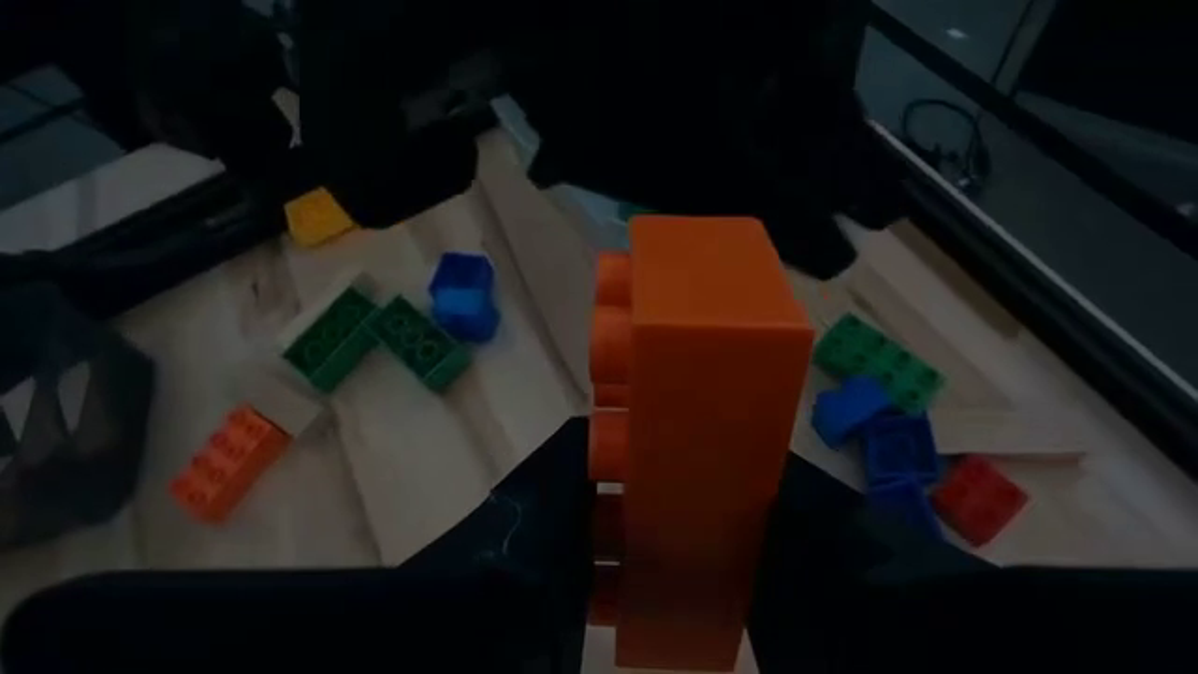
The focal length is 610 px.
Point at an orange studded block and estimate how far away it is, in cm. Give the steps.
Location: (244, 448)
Endpoints: (207, 447), (251, 484)
Apparent size = √((251 - 207)² + (484 - 447)²) = 57 px
True size ≈ 3.5 cm
Depth = focal length × true size / apparent size = 610 × 3.5 / 57 = 37.5 cm
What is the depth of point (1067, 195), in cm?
136.7
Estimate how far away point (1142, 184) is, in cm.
134.4
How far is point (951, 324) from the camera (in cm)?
35.8
